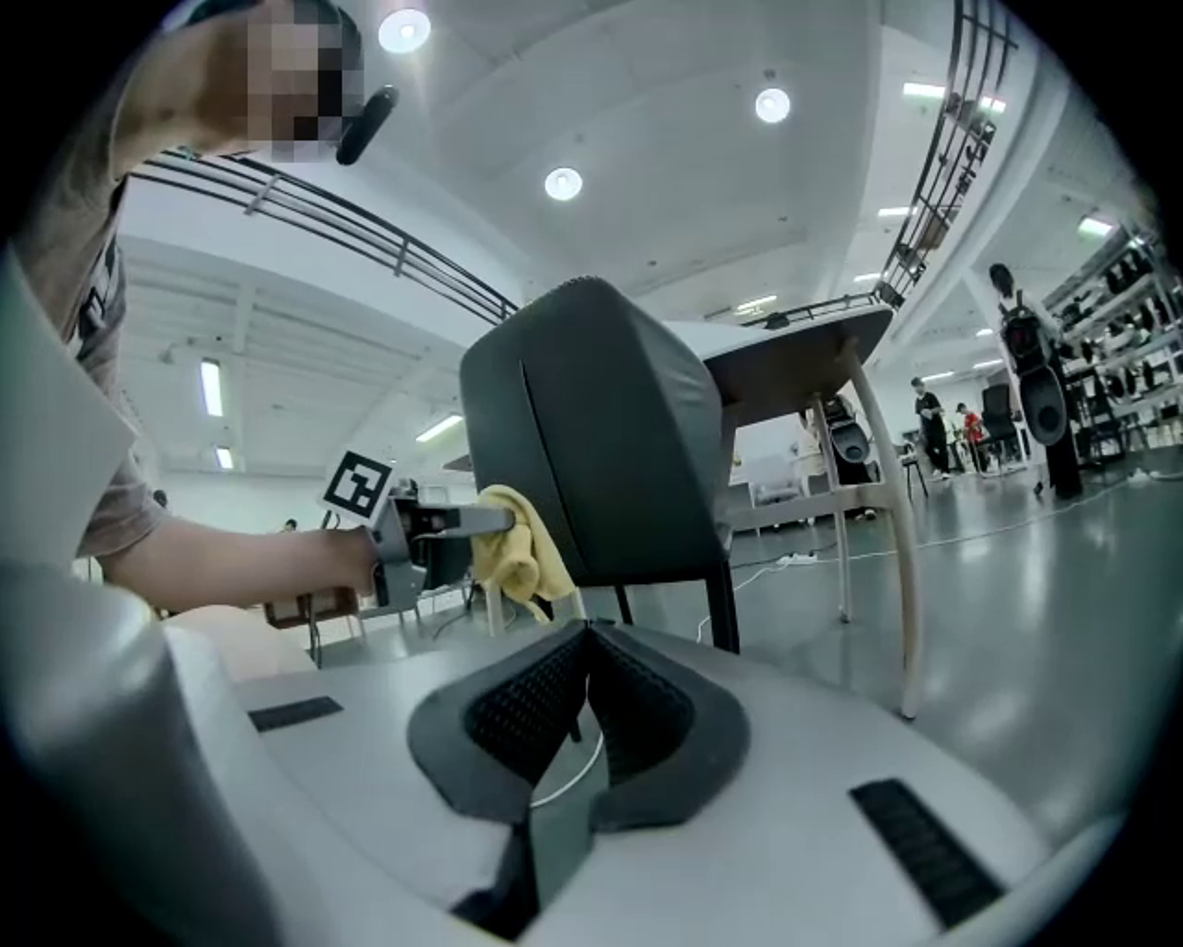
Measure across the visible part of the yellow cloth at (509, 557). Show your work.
Physical size ≈ 9.4 cm
Edges: (476, 574), (549, 538)
Size in pixels = √((549 − 476)² + (574 − 538)²) = 81 px
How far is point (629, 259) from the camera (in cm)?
530.8
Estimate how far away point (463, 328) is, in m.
2.510
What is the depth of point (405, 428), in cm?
430.5
